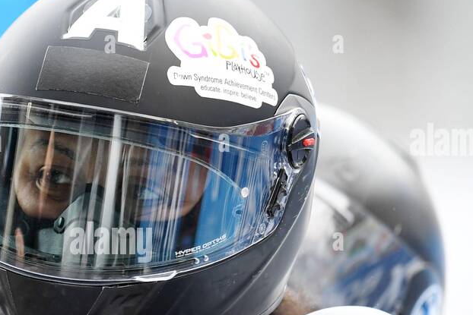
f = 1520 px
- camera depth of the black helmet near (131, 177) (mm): 1130
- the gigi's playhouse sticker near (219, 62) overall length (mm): 100
